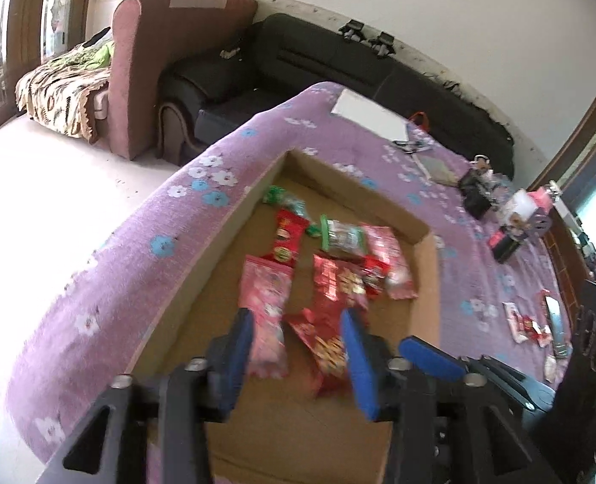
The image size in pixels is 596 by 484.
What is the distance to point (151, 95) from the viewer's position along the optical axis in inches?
39.24

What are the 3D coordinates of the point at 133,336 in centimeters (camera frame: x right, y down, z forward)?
(-11.6, 6.6, 15.0)

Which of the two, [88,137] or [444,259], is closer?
[444,259]

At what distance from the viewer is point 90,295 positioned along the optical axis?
0.495ft

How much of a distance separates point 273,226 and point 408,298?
16.4cm

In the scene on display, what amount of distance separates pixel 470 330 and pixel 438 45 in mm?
1708

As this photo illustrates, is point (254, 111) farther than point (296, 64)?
No

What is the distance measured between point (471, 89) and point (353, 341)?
6.136 ft

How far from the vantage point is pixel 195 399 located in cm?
6.4

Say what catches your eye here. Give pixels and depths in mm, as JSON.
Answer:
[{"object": "long pink cartoon-printed packet", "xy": [265, 307], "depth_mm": 187}]

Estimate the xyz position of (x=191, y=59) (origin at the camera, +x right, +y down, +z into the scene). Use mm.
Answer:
(-545, -942, 1027)

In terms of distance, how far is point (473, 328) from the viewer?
277 millimetres

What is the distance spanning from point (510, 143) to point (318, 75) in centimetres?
131.7

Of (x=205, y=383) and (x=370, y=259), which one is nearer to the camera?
(x=205, y=383)

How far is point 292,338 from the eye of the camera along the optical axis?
197mm

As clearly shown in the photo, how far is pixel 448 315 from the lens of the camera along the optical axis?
0.903 ft

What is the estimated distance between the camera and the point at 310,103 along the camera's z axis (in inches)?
18.87

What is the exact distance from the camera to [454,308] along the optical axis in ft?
0.94
